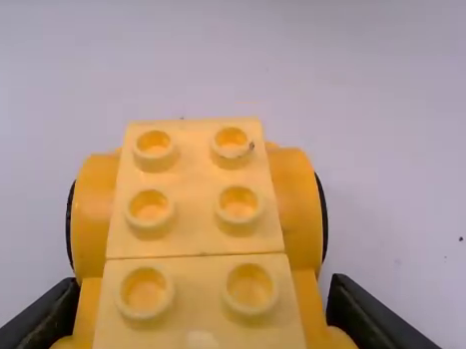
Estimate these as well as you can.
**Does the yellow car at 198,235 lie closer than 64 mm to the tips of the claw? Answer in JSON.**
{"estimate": true}

